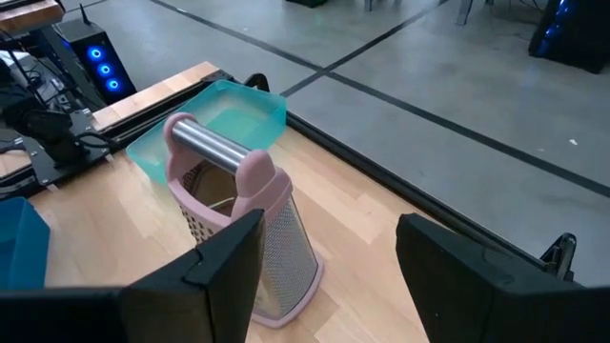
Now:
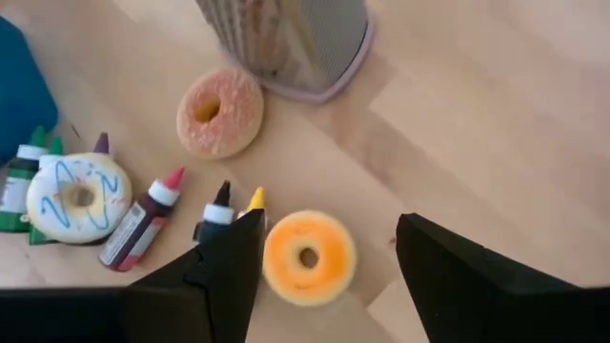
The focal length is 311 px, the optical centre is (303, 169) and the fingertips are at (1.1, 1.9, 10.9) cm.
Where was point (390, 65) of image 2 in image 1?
[333, 301]
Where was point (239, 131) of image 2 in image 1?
out of view
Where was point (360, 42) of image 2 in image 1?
[311, 282]
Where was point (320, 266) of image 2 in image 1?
out of view
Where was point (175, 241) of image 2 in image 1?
out of view
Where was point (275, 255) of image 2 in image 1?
out of view
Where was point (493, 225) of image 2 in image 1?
out of view
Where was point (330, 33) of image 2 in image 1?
[286, 279]
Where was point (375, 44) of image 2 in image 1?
[322, 284]
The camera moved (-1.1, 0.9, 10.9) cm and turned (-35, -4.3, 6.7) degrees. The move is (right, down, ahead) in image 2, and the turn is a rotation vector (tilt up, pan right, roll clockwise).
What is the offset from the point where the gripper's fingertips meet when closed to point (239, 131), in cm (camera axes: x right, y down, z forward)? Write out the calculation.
Same point in image 1: out of view, so can't triangulate
Depth ≈ 30.0 cm
Right of the camera = (x − centre x) × depth / focal length = (239 − 303) × 30.0 / 311 = -6.2 cm
Down from the camera = (y − centre y) × depth / focal length = (131 − 169) × 30.0 / 311 = -3.7 cm
Offset = (right, down, depth) − fingertips = (-6.2, -3.7, 30.0) − (1.1, 1.9, 10.9) = (-7.3, -5.6, 19.1) cm
Between the fingers? no
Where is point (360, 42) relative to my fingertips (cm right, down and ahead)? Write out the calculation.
Same point in image 1: (311, 282)
Lens distortion: small
Corrected for the turn = (311, 282) rotated by (35, 4.3, -6.7) degrees = (336, 83)
Shift in y = 83 − 42 = 41 px
Pixels from centre = 83 − 169 = -86 px
Depth = (focal length × move down − pixels from centre × move ahead) / shift = (311 × 0.9 − (-86) × 10.9) / 41 = (279.9 − (-937.4)) / 41 = 1217.3 / 41 = 29.7 cm
Right of the camera = (x − centre x) × depth / focal length = (360 − 303) × 29.7 / 311 = 5.4 cm
Down from the camera = (y − centre y) × depth / focal length = (42 − 169) × 29.7 / 311 = -12.1 cm
Offset = (right, down, depth) − fingertips = (5.4, -12.1, 29.7) − (1.1, 1.9, 10.9) = (4.3, -14.0, 18.8) cm
Between the fingers? no
